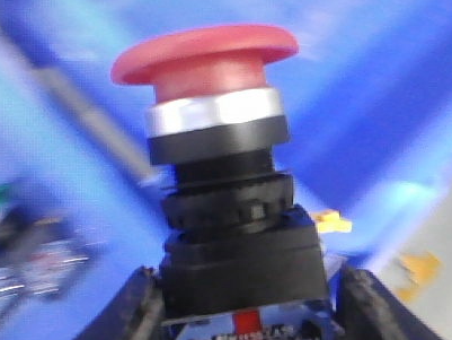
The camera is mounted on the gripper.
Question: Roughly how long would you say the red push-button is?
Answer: Roughly 3.8 centimetres.

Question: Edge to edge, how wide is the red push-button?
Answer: Roughly 1.2 centimetres.

